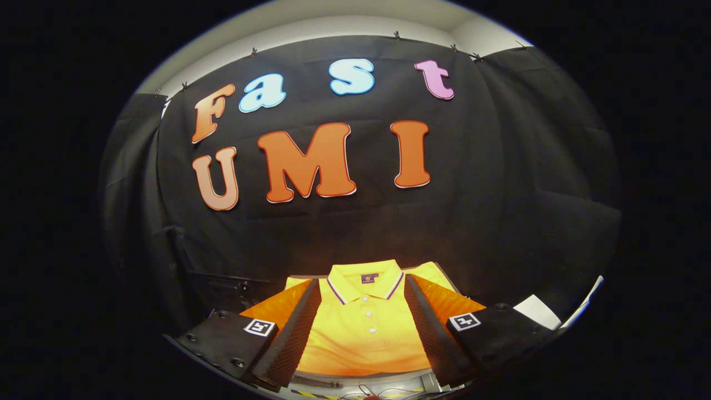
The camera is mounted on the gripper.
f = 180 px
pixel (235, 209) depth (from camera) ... 690 millimetres.
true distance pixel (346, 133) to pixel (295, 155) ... 223 millimetres.
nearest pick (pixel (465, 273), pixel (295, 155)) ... Pixel (295, 155).
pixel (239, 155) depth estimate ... 623 millimetres.
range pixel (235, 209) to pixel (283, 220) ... 258 millimetres.
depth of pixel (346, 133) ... 655 millimetres.
